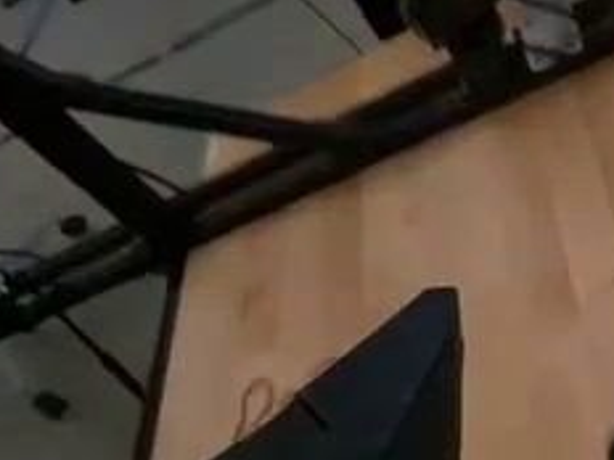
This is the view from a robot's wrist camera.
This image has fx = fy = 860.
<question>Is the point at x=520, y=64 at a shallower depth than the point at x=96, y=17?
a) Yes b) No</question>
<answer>a</answer>
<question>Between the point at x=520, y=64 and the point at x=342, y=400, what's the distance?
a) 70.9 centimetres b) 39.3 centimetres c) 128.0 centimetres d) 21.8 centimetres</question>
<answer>a</answer>
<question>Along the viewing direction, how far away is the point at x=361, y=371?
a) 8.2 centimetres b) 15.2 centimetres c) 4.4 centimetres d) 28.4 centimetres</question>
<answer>a</answer>
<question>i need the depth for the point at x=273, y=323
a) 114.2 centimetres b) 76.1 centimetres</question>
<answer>b</answer>
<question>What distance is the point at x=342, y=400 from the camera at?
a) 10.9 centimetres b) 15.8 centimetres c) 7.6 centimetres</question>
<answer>c</answer>
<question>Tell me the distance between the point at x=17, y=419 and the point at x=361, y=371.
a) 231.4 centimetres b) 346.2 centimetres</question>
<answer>a</answer>
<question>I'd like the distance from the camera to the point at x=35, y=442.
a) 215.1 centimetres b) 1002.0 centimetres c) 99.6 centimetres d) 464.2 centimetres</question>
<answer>a</answer>
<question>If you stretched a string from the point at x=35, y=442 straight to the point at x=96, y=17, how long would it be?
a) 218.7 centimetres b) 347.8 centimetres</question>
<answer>a</answer>
